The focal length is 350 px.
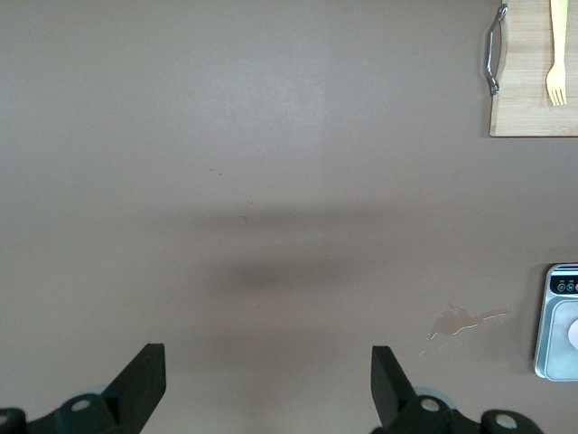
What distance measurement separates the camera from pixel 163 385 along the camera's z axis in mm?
154

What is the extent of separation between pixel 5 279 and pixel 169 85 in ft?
1.329

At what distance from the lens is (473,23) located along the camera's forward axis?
489 millimetres

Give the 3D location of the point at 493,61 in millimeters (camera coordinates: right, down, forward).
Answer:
(290, -228, 498)

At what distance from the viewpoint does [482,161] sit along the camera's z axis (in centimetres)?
53.1

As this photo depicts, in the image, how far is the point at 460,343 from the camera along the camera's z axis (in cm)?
59.6

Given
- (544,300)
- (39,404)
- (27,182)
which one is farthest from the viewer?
(39,404)

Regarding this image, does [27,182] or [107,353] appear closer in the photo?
[27,182]

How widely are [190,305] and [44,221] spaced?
0.257 metres

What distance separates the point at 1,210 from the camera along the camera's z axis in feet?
1.735

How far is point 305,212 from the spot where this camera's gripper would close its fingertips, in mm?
386

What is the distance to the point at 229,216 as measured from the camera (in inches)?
21.26

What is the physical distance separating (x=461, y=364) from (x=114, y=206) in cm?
63.2

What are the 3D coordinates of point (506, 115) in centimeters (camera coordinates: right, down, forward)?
(31.6, -15.5, 51.1)

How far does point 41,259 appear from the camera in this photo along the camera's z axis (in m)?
0.547

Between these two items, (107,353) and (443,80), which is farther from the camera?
(107,353)

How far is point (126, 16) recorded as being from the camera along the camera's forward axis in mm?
477

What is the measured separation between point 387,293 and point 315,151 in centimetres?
25.9

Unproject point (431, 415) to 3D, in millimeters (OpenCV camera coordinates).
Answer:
(40, 56, 99)

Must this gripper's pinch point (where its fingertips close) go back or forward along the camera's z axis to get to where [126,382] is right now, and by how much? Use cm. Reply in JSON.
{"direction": "back", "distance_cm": 4.5}

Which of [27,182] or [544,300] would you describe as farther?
[544,300]

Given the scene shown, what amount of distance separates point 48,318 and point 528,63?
0.833 metres

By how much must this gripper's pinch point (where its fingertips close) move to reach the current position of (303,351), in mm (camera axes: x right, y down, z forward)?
(31, 158, 428)

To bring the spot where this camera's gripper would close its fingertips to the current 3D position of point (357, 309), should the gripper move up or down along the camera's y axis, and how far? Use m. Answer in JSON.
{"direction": "down", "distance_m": 0.084}

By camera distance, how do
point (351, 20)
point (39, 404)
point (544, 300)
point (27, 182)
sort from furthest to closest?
point (39, 404) > point (544, 300) > point (27, 182) > point (351, 20)

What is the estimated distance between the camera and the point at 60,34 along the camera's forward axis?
18.90 inches

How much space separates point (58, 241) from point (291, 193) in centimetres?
37.2
